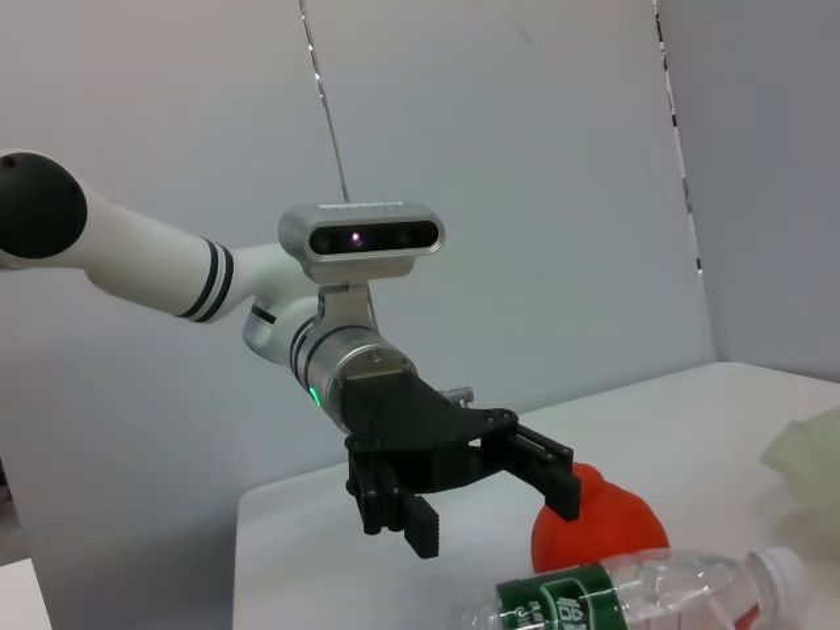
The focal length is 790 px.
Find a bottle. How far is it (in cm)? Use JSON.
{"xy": [660, 589], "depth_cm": 38.4}
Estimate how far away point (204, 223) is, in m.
0.832
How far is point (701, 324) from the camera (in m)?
0.974
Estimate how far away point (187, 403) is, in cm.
83.0
